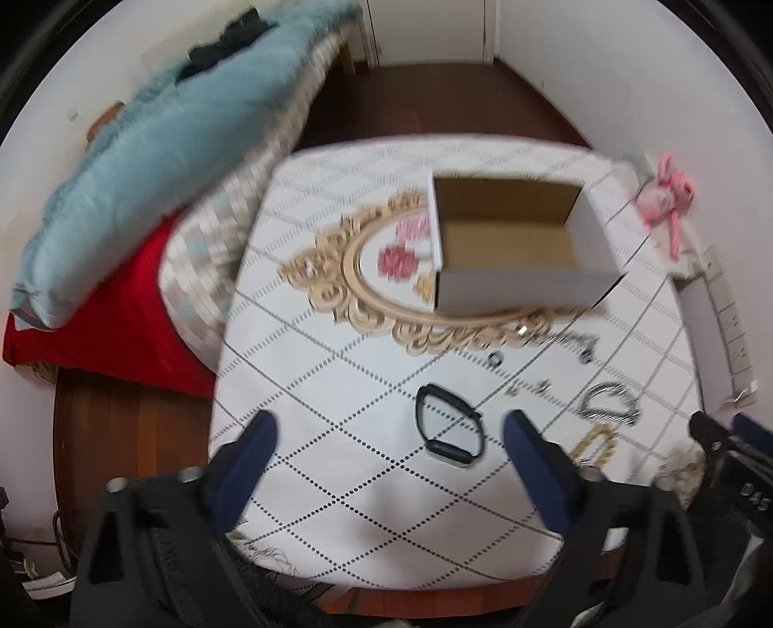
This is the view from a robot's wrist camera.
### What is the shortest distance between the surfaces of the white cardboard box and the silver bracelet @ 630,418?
Around 3.1 inches

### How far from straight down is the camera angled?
Around 26°

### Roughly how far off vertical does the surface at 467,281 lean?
Around 1°

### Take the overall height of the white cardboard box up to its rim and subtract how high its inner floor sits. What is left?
Around 2.7 inches

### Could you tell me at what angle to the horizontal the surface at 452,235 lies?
Around 2°

